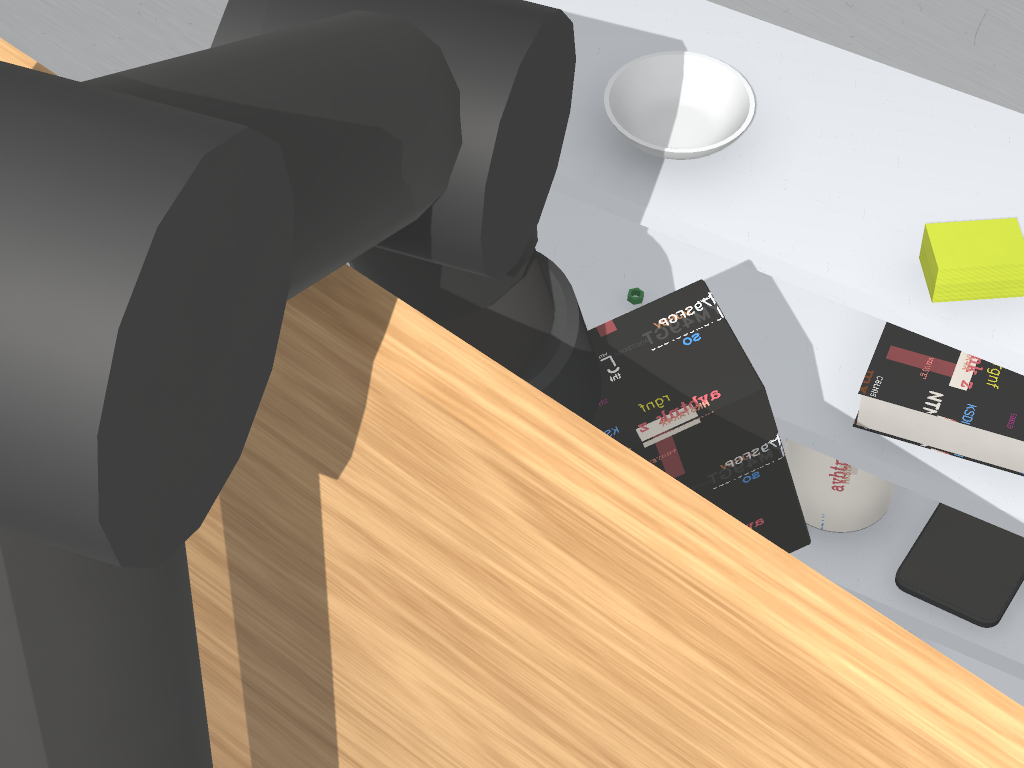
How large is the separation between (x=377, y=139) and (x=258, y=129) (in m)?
0.077

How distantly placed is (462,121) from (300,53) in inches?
3.80

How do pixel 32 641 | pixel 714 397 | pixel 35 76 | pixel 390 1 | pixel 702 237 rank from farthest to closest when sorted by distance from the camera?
1. pixel 702 237
2. pixel 714 397
3. pixel 390 1
4. pixel 32 641
5. pixel 35 76

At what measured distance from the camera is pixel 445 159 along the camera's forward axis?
0.658 metres

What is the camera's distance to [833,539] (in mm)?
1656

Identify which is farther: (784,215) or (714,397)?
(784,215)

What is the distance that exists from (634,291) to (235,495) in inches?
35.64

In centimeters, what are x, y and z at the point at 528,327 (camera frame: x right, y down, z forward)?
(0.5, -1.8, 79.7)

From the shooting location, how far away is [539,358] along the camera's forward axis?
81.4cm

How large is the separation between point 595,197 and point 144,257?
111.6cm

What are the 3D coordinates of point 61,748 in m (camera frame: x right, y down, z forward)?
(-0.087, 0.070, 0.488)

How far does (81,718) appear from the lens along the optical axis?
19.07 inches

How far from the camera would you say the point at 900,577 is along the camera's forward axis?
1.625 metres

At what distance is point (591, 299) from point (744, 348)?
0.104 metres

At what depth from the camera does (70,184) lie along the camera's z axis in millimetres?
400

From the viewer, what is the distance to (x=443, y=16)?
26.99 inches

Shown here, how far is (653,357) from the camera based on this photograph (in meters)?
0.917

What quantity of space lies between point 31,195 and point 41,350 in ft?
0.082

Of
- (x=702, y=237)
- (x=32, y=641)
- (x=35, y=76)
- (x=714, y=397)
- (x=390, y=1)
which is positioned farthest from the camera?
(x=702, y=237)

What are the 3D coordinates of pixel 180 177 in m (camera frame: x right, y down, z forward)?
(-0.052, -0.033, 0.401)

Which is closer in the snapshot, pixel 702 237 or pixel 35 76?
pixel 35 76

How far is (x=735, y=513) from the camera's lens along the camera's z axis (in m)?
0.942
